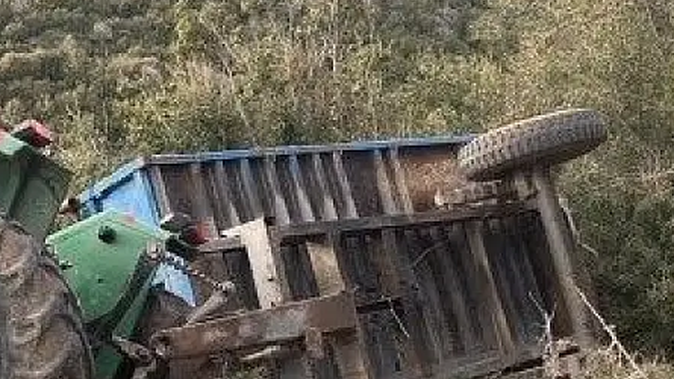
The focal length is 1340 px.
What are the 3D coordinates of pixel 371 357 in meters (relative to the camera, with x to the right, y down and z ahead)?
(0.19, 0.94, 7.60)

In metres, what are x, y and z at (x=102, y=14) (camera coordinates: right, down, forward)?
(-4.71, -3.52, 26.72)

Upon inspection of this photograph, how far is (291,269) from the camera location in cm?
731

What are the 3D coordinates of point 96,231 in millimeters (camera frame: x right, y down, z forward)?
(-1073, 184, 5909)

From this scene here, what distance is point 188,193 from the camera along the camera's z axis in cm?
801

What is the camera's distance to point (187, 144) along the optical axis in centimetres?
1375

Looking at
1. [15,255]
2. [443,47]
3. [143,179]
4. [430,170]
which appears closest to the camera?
[15,255]

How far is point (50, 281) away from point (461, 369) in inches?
146

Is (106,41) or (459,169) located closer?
(459,169)

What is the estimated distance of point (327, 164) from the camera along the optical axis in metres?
8.96

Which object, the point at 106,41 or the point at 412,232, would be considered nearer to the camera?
the point at 412,232

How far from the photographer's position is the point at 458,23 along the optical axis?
83.9ft

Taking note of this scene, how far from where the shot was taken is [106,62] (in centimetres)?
2356

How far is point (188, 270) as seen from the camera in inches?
238

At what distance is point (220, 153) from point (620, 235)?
124 inches

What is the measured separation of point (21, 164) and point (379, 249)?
297cm

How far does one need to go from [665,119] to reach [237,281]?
422cm

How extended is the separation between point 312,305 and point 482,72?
9213 mm

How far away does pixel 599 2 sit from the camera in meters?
11.1

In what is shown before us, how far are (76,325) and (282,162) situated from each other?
4000mm

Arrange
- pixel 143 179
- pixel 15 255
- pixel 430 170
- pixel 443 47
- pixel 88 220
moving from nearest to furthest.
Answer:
1. pixel 15 255
2. pixel 88 220
3. pixel 143 179
4. pixel 430 170
5. pixel 443 47

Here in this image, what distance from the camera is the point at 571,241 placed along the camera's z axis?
850 centimetres

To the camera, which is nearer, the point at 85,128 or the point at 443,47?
the point at 85,128
